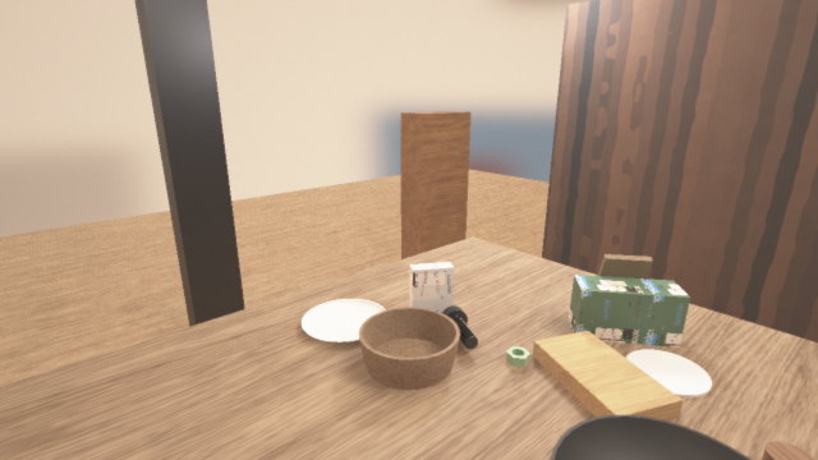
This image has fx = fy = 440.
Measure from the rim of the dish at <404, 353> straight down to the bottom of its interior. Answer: 1.7 in
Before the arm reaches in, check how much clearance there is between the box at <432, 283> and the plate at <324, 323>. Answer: 1.3 in
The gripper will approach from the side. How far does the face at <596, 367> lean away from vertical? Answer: 90 deg
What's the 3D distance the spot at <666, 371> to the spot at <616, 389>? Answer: 4.5 in
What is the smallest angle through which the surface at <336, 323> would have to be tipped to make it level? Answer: 0 deg
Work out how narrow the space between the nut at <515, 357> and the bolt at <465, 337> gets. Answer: 1.5 in
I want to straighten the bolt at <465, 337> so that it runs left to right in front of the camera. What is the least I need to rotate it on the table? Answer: 75 deg
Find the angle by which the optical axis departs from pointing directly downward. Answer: 73 deg
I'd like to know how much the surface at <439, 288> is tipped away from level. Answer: 90 deg
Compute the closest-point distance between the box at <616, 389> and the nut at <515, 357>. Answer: 0.5 in
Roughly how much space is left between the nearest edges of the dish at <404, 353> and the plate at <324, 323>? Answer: 0.6 in
